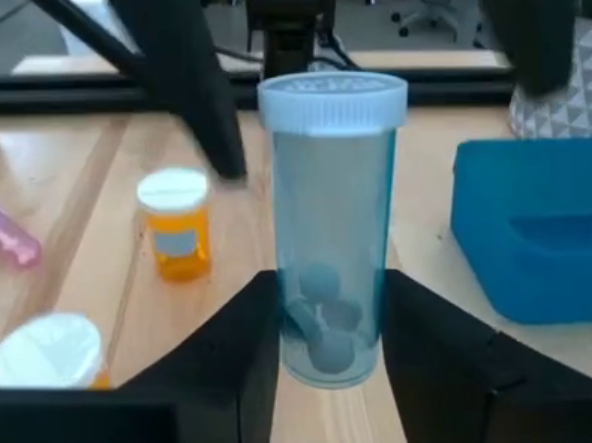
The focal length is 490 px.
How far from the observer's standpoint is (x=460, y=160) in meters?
0.344

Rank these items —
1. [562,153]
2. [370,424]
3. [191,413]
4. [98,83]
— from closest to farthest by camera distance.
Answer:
1. [191,413]
2. [370,424]
3. [562,153]
4. [98,83]

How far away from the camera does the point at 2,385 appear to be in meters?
0.198

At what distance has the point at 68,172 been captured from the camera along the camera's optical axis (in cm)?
43.3

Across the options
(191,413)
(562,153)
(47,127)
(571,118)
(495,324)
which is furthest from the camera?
(47,127)

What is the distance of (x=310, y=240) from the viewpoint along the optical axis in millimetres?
89

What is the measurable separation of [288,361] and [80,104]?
49.9 cm

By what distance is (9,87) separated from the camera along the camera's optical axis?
53.4 cm

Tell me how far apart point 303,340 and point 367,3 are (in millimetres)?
4005

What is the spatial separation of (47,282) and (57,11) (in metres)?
0.288

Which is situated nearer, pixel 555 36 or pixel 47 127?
pixel 555 36

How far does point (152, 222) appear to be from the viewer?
0.297 m

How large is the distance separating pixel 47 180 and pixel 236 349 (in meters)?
0.415

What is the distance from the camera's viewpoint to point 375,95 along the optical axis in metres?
0.077

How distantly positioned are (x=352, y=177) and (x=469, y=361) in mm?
34

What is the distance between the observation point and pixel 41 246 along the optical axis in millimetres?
353

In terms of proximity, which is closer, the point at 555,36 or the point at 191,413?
the point at 191,413

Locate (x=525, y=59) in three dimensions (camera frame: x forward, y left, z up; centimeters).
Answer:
(8.2, -3.9, 2.7)

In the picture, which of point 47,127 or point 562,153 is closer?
point 562,153

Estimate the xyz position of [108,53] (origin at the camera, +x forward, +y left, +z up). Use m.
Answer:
(0.486, 0.193, 0.174)

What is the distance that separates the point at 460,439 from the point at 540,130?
47.0cm

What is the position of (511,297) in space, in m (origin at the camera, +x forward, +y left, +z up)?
(0.297, -0.130, -0.045)

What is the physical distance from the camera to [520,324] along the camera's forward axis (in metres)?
0.307
